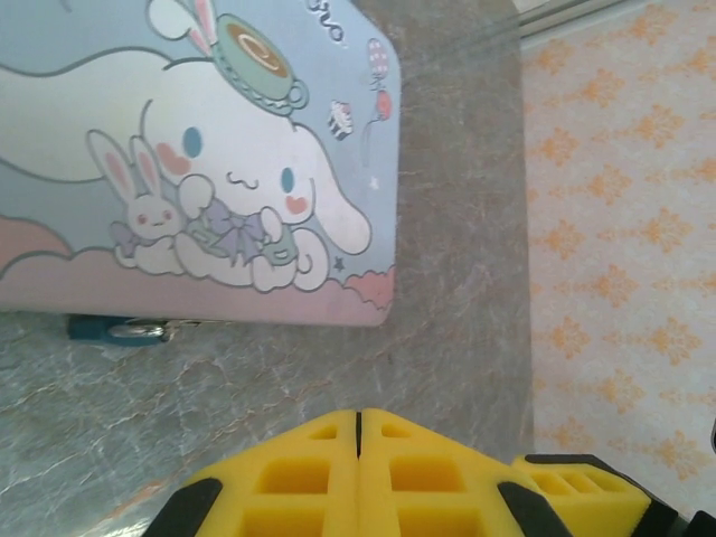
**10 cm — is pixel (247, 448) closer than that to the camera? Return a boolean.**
False

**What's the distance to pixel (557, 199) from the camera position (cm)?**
65 cm

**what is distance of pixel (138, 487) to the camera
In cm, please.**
17 cm

